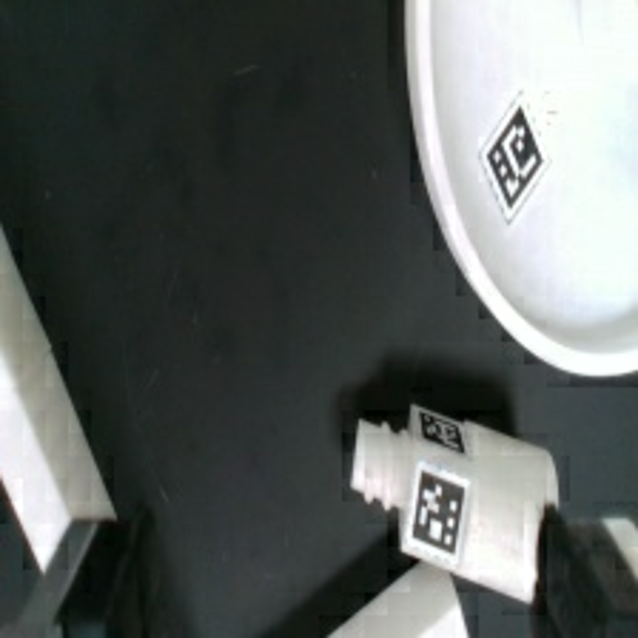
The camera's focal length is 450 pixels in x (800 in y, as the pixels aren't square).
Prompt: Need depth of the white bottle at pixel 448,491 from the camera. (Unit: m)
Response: roughly 0.210 m

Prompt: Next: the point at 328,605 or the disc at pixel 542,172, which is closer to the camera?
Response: the disc at pixel 542,172

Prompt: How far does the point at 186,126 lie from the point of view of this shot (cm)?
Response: roughly 21.1 cm

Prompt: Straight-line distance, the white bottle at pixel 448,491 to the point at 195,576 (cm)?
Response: roughly 13.8 cm

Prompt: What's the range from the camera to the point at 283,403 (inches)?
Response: roughly 9.3 in

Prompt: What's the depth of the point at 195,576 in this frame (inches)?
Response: roughly 9.7 in

